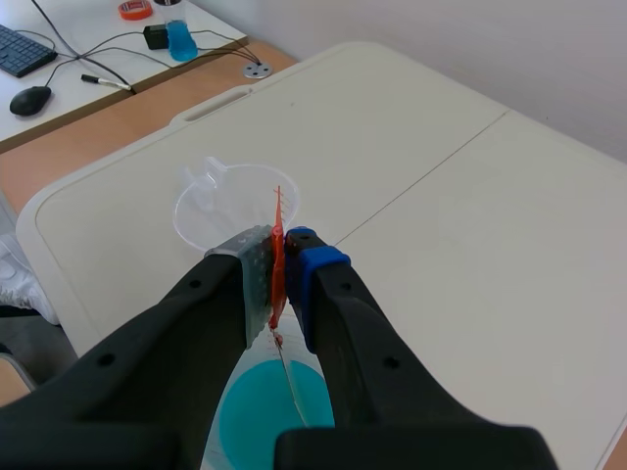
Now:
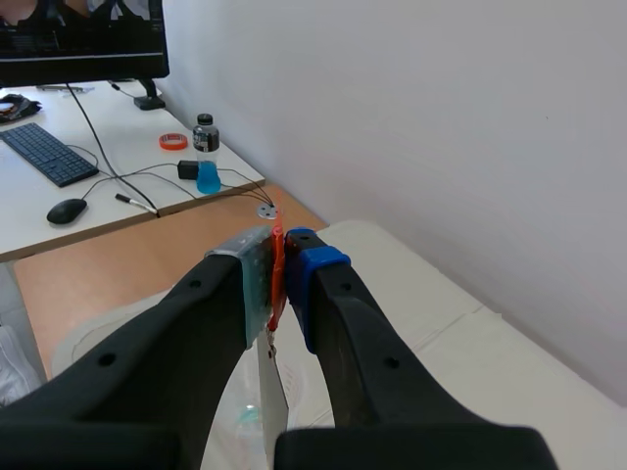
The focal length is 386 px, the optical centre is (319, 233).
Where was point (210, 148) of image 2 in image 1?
[172, 1]
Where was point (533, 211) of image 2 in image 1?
out of view
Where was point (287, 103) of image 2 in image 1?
out of view
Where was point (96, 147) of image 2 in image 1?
[49, 29]
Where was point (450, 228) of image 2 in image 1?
[467, 36]
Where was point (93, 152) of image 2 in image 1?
[47, 34]
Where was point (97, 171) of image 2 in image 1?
[56, 55]
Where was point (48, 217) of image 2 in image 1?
[12, 109]
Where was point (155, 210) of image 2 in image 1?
[128, 86]
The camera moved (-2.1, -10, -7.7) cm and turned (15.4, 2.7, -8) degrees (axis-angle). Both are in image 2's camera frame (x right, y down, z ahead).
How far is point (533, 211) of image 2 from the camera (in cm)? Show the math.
In image 1: out of view, so can't triangulate
Depth by eye ≈ 63.0 cm
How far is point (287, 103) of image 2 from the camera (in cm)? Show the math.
In image 1: out of view, so can't triangulate
Depth by eye ≈ 103.8 cm
